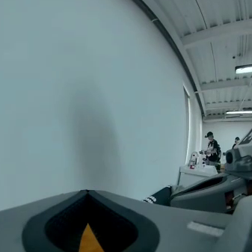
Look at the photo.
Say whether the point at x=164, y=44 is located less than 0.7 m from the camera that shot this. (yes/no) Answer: no
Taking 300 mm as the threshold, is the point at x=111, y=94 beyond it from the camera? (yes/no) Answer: yes
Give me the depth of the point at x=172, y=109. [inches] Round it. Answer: About 51 in.
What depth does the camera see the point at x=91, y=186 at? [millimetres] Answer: Somewhere near 420 mm.
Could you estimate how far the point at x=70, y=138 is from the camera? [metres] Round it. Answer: Roughly 0.36 m from the viewpoint.
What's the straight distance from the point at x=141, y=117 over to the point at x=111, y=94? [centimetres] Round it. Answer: Around 27 cm, point to point.
